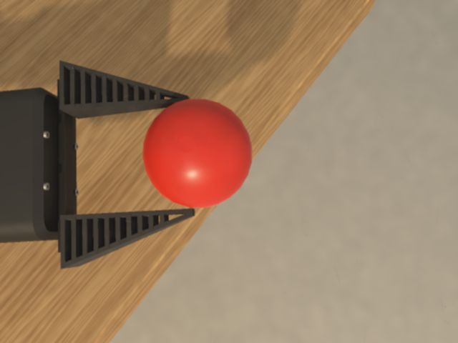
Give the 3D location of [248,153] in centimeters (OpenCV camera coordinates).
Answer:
(1.2, -1.1, 31.0)

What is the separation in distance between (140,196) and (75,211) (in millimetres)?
117

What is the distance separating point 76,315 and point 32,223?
0.146 m

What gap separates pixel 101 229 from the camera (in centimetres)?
32.5

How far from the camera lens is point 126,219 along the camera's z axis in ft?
1.091

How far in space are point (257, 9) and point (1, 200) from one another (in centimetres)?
37.9

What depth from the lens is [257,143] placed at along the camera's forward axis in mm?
499

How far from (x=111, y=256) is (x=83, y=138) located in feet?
0.443

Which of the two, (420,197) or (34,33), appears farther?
(420,197)

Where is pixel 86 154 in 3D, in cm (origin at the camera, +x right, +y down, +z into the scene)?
(-14.4, -1.7, 49.9)

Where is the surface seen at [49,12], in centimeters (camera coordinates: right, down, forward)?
(-21.7, -19.3, 60.0)

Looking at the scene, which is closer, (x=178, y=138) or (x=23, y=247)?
(x=178, y=138)

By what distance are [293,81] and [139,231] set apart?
0.275m

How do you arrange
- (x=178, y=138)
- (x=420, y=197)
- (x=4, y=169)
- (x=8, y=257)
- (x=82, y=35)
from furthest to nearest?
(x=420, y=197), (x=82, y=35), (x=8, y=257), (x=4, y=169), (x=178, y=138)

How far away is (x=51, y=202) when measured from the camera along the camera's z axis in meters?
0.323

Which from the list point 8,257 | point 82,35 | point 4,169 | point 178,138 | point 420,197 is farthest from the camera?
point 420,197

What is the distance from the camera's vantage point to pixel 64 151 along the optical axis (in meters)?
0.336

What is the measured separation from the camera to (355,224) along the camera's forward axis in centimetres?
124.0

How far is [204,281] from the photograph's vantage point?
119.9 cm

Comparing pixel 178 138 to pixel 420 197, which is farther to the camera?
pixel 420 197

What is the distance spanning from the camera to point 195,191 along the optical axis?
0.975 ft

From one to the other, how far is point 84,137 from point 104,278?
0.503 feet

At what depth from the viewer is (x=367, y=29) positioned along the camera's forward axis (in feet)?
5.048
